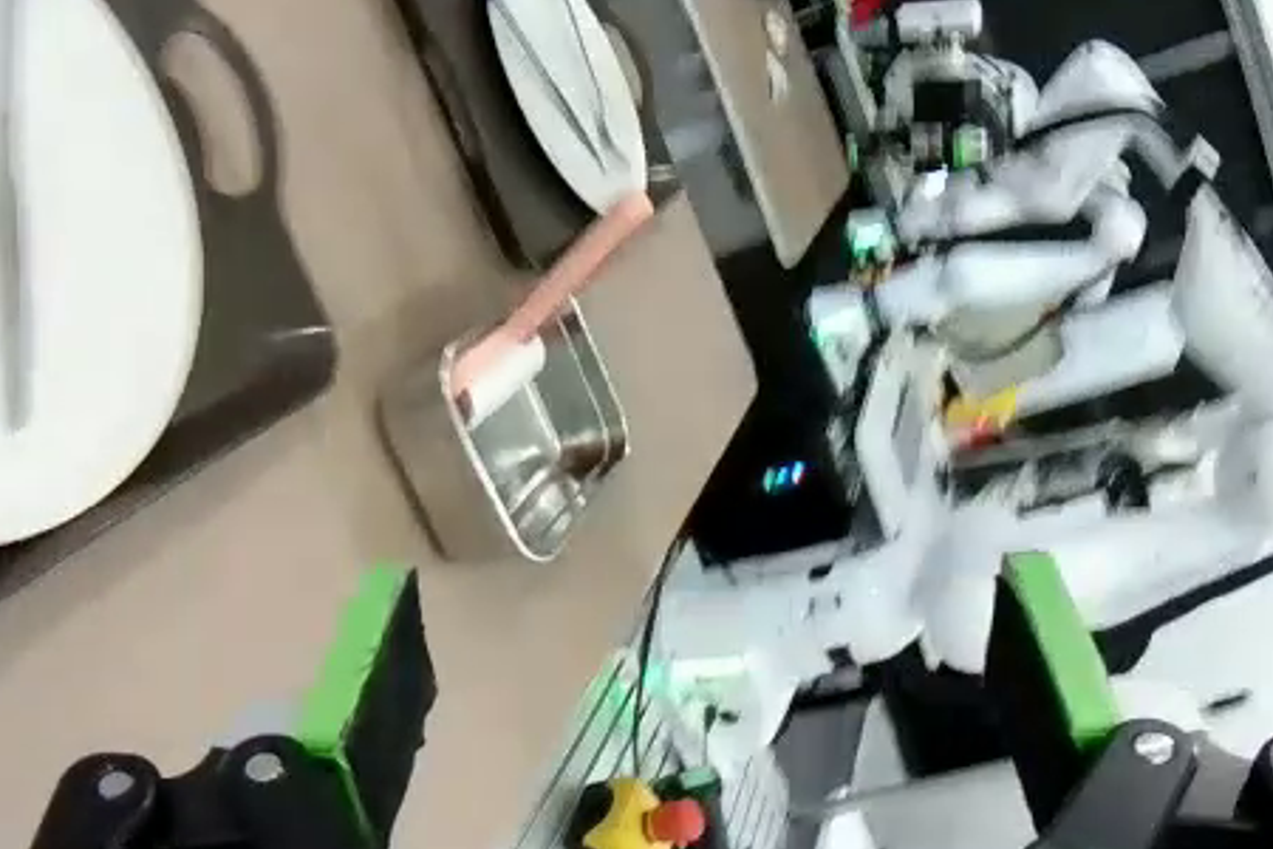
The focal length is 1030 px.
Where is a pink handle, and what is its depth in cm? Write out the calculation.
Position in the image: (632, 210)
Edge pixels: (452, 393), (644, 197)
Apparent span = √((644 - 452)² + (393 - 197)²) = 274 px
True span ≈ 14.0 cm
Distance from the camera = focal length · true span / apparent span = 1030 · 14.0 / 274 = 52.6 cm
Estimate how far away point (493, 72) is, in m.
0.777
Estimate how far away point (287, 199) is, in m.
0.505
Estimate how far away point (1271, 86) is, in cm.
376.4
